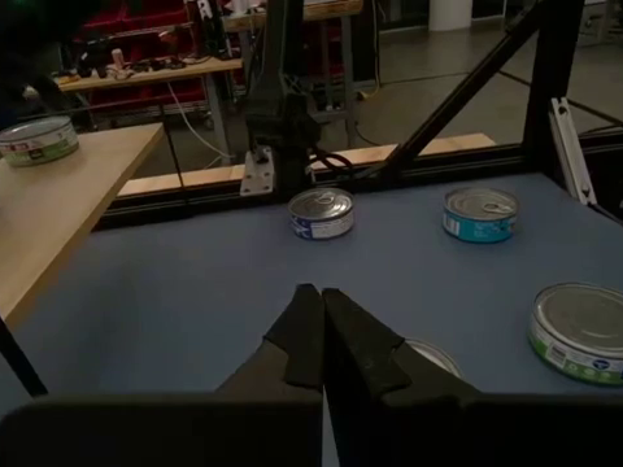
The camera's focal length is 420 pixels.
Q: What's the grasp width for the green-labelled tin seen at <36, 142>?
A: Somewhere near 4.9 cm.
